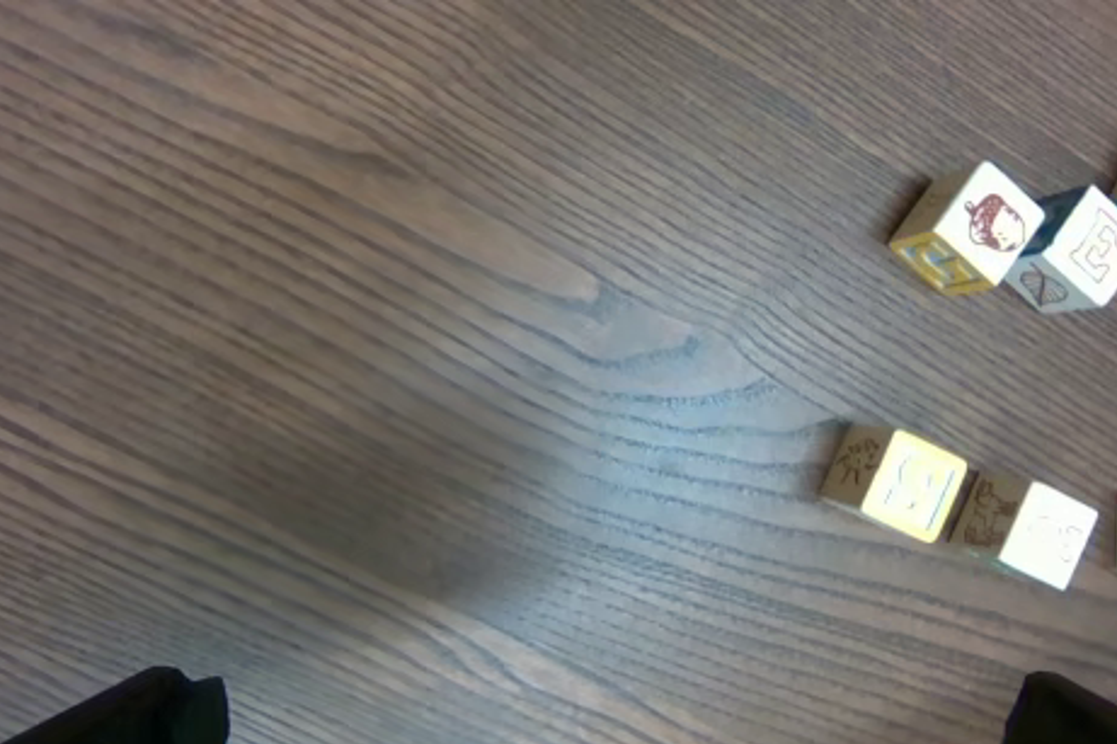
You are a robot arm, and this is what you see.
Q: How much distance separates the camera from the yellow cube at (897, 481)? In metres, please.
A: About 0.261 metres.
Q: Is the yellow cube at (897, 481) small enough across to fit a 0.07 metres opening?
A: Yes.
